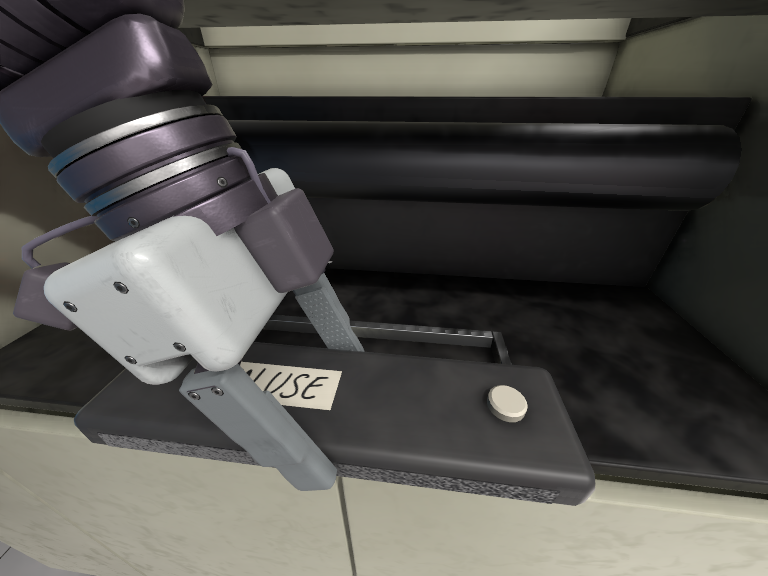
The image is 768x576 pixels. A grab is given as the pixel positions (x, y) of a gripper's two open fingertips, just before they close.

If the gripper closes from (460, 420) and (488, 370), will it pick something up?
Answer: No

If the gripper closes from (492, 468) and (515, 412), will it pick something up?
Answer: No

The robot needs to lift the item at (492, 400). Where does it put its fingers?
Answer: [[470, 389], [544, 425]]

